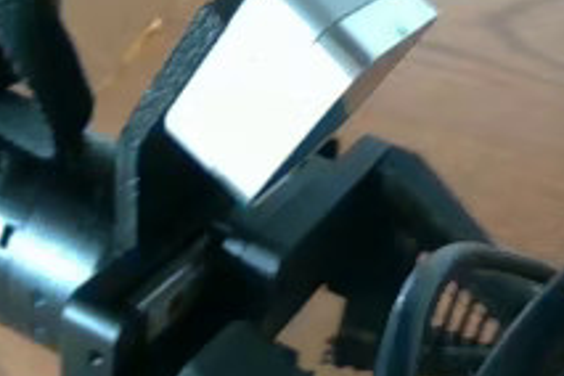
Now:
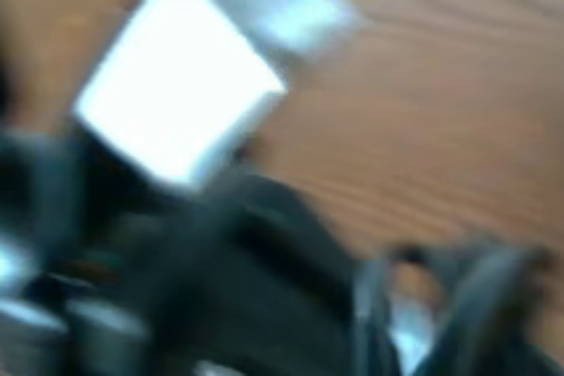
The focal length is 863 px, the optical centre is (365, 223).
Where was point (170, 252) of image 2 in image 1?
moved
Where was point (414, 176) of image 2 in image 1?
[480, 217]
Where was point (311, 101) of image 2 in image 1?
[382, 129]
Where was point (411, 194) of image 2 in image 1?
hidden
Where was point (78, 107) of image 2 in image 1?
moved
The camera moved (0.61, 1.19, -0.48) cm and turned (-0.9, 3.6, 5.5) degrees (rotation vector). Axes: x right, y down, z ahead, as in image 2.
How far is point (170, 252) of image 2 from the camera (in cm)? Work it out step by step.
Match in image 1: it moved, so can't triangulate
Depth by eye ≈ 18.9 cm
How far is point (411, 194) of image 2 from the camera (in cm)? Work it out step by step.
Match in image 1: hidden, so can't triangulate
Depth by eye ≈ 54.5 cm
